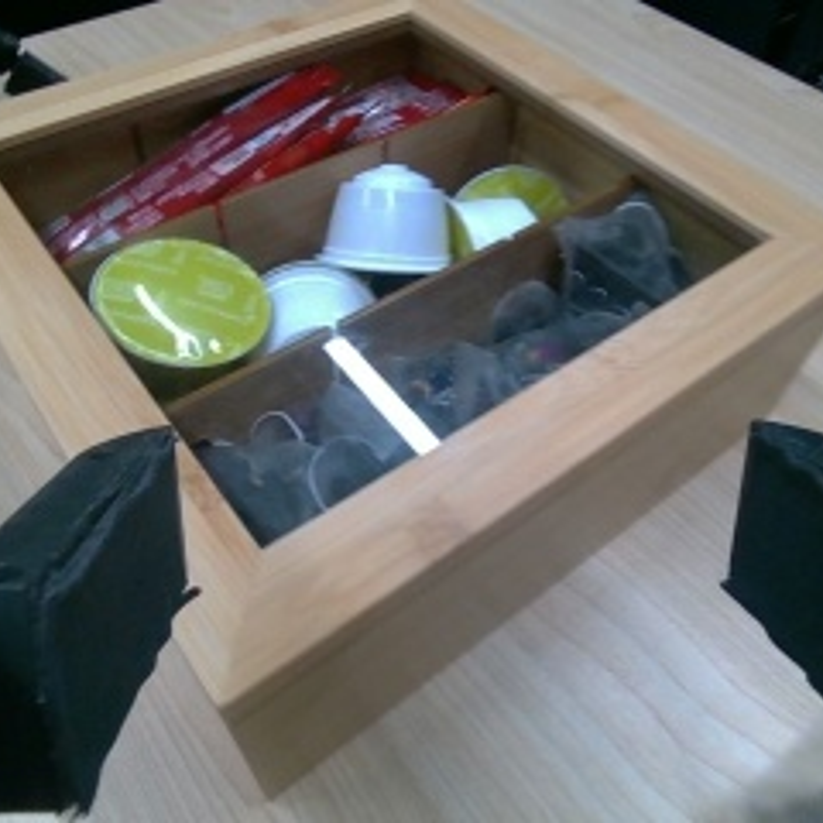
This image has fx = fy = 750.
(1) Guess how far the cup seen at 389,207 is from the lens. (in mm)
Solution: About 253 mm from the camera.
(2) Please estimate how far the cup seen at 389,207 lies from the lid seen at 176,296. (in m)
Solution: Around 0.078 m, point to point.
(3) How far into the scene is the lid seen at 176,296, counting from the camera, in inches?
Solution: About 8.9 in.
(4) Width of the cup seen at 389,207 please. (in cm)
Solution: I'd estimate 4.1 cm.
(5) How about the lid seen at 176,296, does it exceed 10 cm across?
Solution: Nope.
